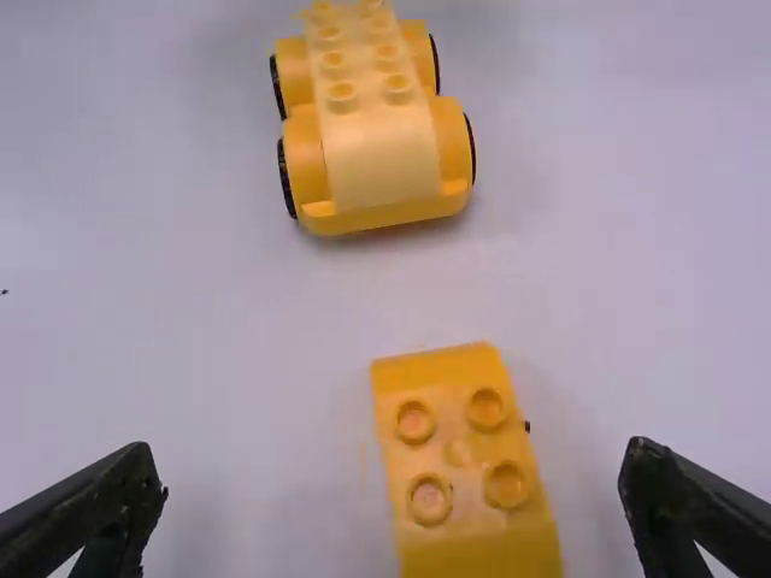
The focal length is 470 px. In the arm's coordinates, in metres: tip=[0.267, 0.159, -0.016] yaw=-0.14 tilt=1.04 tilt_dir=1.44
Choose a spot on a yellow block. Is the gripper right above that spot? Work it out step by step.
Yellow block: at (472, 517)
Spot straight below the gripper: (390, 468)
Error right in the image ≈ 0.017 m
Error up in the image ≈ -0.010 m
Image right, in the arm's axes = (cos(yaw), sin(yaw)) = (cos(-0.14), sin(-0.14)) = (0.990, -0.140)
Image up, in the arm's axes = (-sin(yaw), cos(yaw)) = (0.140, 0.990)
Move = error right × image right + error up × image up = 0.017 × (0.990, -0.140) + (-0.010) × (0.140, 0.990) = (0.015, -0.012) m
New position = tip + move = (0.267, 0.159) + (0.015, -0.012) = (0.282, 0.147) m
Distance to move = √(0.015² + (-0.012)²) = 0.019 m
Lined up (within 0.02 m)? 0.019 < 0.02, so yes
